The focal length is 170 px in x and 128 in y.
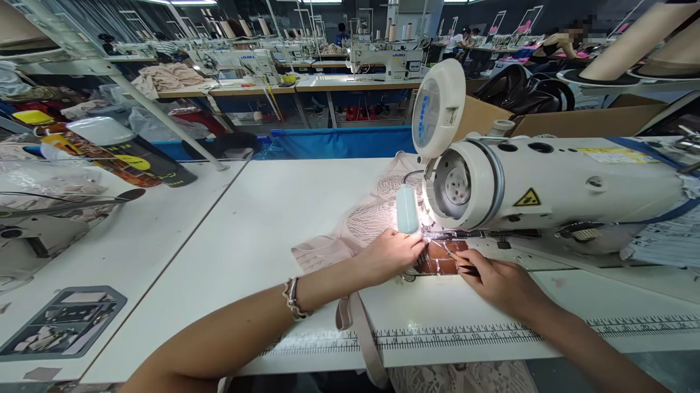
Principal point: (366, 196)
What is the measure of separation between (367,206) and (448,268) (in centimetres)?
20.6

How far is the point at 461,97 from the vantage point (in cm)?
13.2

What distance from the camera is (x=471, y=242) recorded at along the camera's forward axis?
32.5cm

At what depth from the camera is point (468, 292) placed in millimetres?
263

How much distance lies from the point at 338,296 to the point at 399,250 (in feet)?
0.367

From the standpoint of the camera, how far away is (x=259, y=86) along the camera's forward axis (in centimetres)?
128.0

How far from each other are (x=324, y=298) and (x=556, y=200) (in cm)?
27.3

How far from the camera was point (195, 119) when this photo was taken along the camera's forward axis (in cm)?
187.5

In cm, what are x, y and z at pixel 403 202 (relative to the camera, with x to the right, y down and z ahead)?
(5.1, 1.1, 23.5)

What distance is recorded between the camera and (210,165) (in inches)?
20.50

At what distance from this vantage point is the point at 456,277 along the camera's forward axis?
28.1 centimetres

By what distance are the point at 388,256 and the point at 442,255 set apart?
0.127m

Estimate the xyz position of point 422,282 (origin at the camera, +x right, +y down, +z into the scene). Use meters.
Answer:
(0.091, 0.183, 0.276)

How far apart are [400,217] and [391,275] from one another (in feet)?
0.377

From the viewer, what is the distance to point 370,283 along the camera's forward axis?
0.240 m

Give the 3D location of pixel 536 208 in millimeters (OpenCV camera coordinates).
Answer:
(131, 12, 132)

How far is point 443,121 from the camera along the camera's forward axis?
149 mm

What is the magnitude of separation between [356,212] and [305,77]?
5.714 feet
